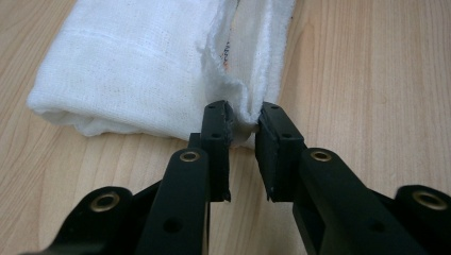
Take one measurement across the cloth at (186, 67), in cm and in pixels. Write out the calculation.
Actual size ≈ 12.9 cm
Edges: (42, 62), (281, 71)
Size in the image = √((281 − 42)² + (71 − 62)²) = 239 px
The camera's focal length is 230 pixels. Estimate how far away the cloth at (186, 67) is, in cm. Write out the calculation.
Depth = focal length × actual size ÷ size in the image = 230 × 12.9 ÷ 239 = 12.4 cm
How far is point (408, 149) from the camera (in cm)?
11.7
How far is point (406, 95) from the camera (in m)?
0.128
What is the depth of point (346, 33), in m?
0.148
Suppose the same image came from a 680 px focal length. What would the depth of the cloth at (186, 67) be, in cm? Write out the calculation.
Depth = focal length × actual size ÷ size in the image = 680 × 12.9 ÷ 239 = 36.7 cm
